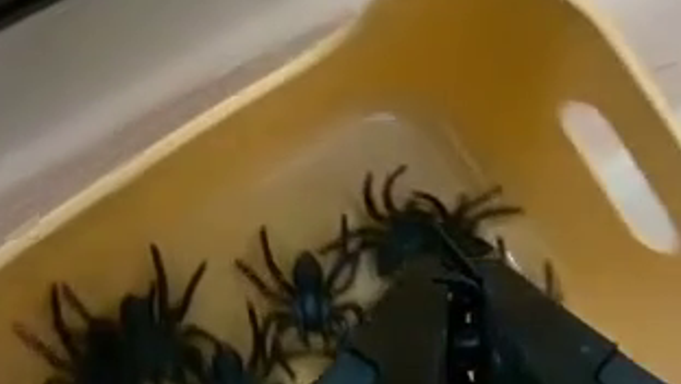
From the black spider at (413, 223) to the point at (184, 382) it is 2.3in.
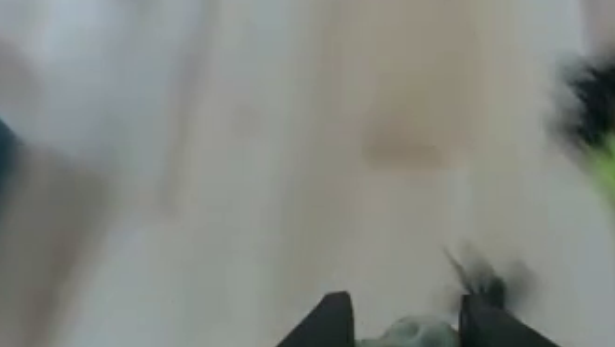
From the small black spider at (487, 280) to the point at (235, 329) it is 3.7in.
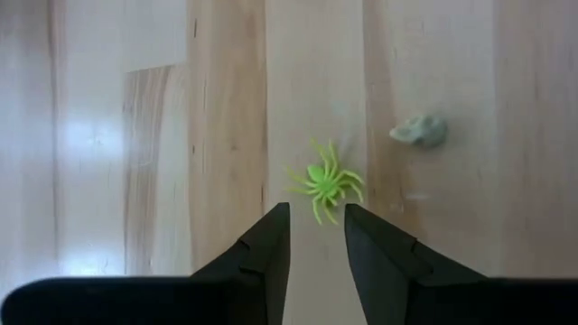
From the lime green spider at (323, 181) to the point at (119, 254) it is 4.8in.
